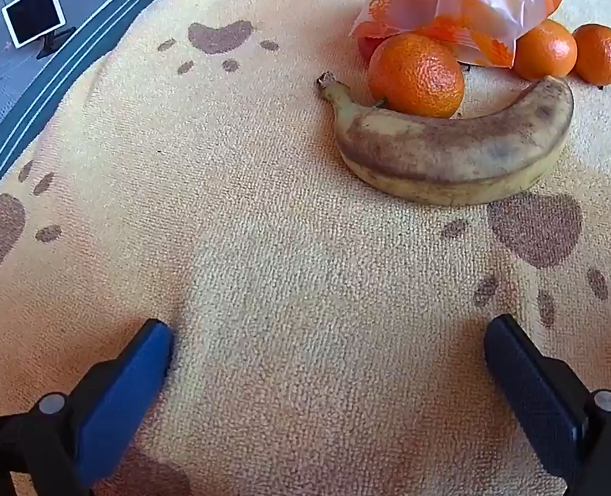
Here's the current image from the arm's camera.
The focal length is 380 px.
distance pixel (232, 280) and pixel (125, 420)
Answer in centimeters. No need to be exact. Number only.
6
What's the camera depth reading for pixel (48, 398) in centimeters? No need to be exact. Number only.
7
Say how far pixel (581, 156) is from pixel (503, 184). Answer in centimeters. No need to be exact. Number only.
7
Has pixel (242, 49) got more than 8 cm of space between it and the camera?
yes
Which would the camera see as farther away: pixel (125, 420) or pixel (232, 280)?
pixel (232, 280)
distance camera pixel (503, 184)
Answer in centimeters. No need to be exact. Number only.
12
